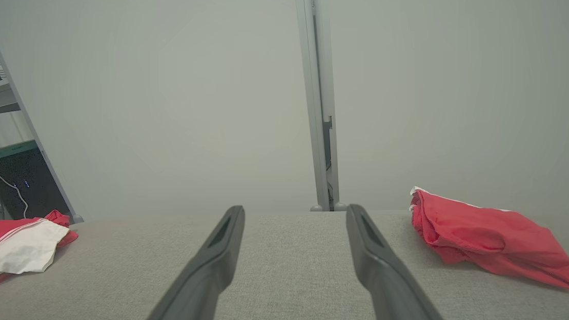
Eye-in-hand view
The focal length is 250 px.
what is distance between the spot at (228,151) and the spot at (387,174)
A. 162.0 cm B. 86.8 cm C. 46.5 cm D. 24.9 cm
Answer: C
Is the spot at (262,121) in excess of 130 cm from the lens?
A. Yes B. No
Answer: B
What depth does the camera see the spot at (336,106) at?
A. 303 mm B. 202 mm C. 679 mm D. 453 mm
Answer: C
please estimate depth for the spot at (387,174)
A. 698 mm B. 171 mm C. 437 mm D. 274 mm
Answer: A
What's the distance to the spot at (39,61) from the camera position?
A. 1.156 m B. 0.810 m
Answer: B
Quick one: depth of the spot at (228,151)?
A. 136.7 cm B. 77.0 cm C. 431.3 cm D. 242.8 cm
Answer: B
